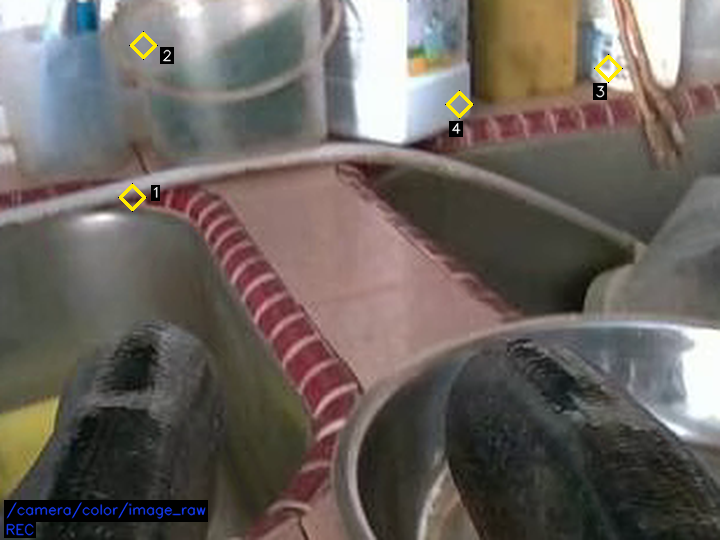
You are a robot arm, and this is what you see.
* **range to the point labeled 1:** 49.5 centimeters
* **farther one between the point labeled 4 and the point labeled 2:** the point labeled 4
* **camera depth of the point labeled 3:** 63.0 centimeters
